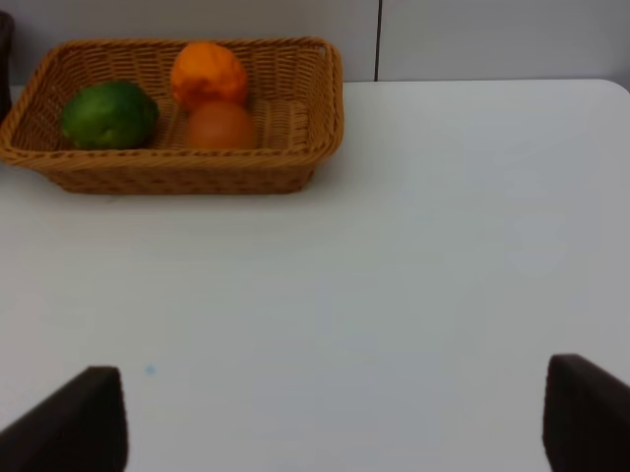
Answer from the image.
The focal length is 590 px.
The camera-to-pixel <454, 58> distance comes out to 26.0 in.
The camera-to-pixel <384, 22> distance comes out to 24.8 in.
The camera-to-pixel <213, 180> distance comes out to 20.6 in.
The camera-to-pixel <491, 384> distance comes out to 16.4 in.
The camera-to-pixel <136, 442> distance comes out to 15.5 in.
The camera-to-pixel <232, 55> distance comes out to 23.0 in.
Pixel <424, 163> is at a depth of 22.8 in.
